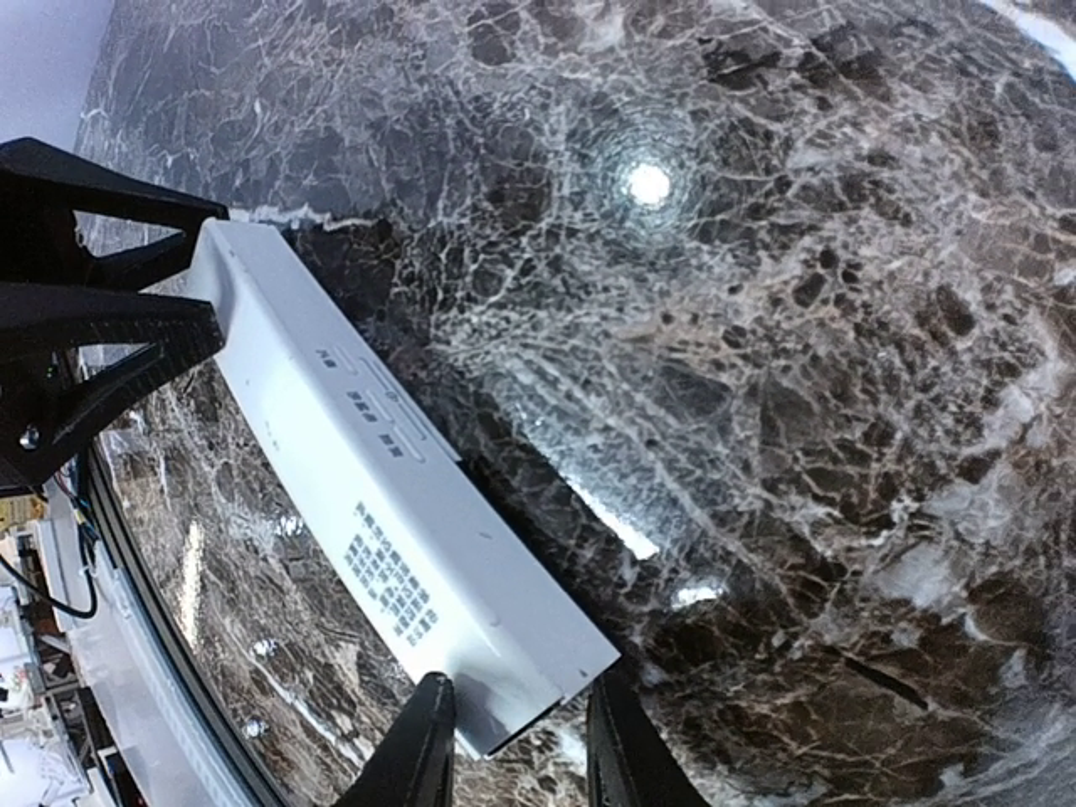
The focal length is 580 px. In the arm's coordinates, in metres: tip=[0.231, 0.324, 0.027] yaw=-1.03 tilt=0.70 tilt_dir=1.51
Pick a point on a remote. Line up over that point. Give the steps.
Remote: at (387, 505)
Where the gripper would land: (524, 696)
Gap right in the image ≈ -0.024 m
Gap up in the image ≈ 0.034 m
Image right, in the arm's axes = (cos(yaw), sin(yaw)) = (cos(-1.03), sin(-1.03)) = (0.515, -0.857)
Image up, in the arm's axes = (-sin(yaw), cos(yaw)) = (0.857, 0.515)
Move = gap right × image right + gap up × image up = -0.024 × (0.515, -0.857) + 0.034 × (0.857, 0.515) = (0.017, 0.038) m
Target = tip + move = (0.231, 0.324) + (0.017, 0.038) = (0.248, 0.362) m
Distance to move = √(0.017² + 0.038²) = 0.042 m
Lined up before the move (within 0.02 m)? 0.042 ≥ 0.02, so no
